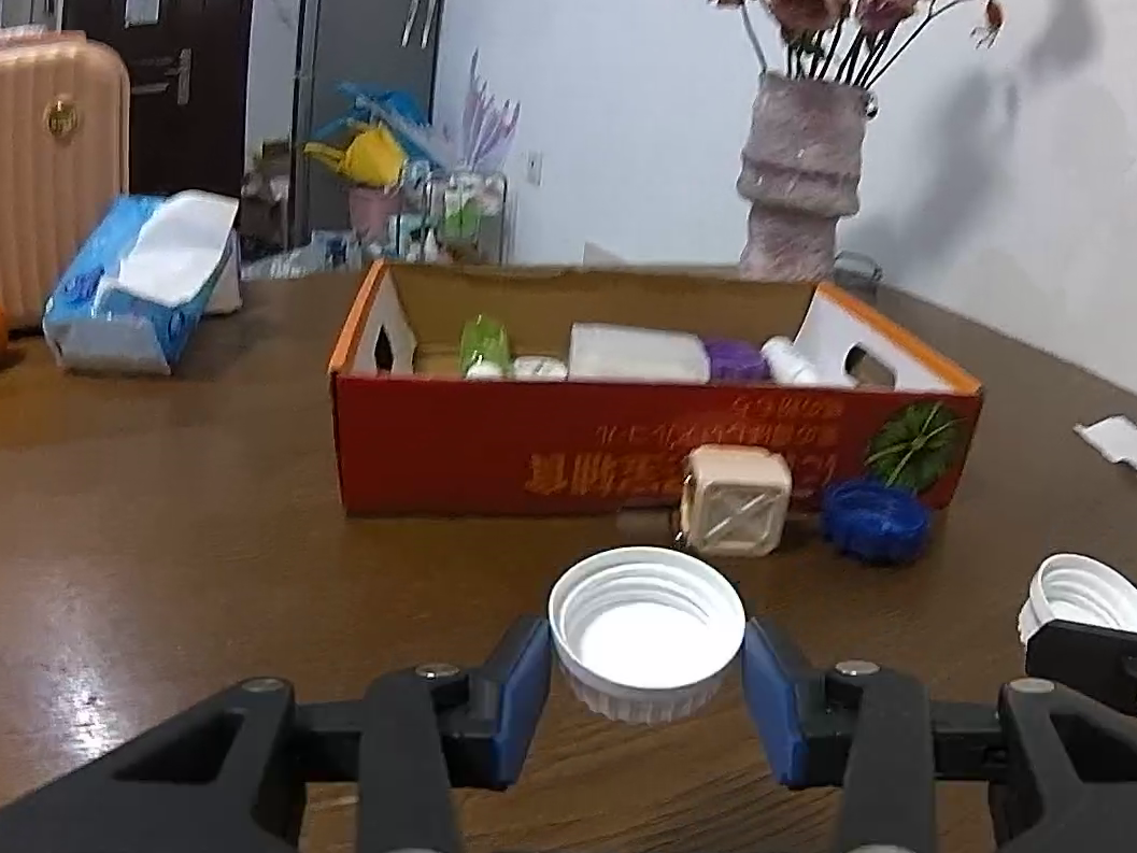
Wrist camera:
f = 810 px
[request] If this photo were rotated 180 degrees, which side of the tissue pack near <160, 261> would the blue cap near <871, 524> be on: left or right?
a: left b: right
[reply] a: left
[request] If the beige cube near <735, 489> stays put and the tissue pack is nudged so they separate, which way is the tissue pack nudged, right or left, as the camera sees it?
a: right b: left
[reply] b: left
[request] If y grows downward from the top of the photo, does the blue cap near <871, 524> have a bigger y than the tissue pack?
a: no b: yes
[reply] b: yes
